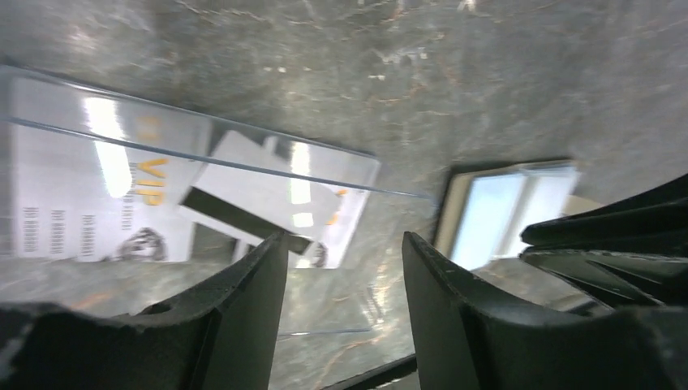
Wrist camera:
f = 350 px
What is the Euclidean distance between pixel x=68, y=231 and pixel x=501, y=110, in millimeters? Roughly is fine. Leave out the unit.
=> 286
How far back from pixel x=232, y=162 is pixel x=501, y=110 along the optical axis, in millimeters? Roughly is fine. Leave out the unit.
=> 73
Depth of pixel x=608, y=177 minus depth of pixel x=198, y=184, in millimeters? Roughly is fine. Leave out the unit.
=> 193
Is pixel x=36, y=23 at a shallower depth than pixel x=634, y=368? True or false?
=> false
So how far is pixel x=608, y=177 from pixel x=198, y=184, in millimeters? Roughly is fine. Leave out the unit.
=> 416
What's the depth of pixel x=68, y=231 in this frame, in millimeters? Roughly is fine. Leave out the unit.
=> 176
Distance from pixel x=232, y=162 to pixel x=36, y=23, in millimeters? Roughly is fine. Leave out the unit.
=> 95
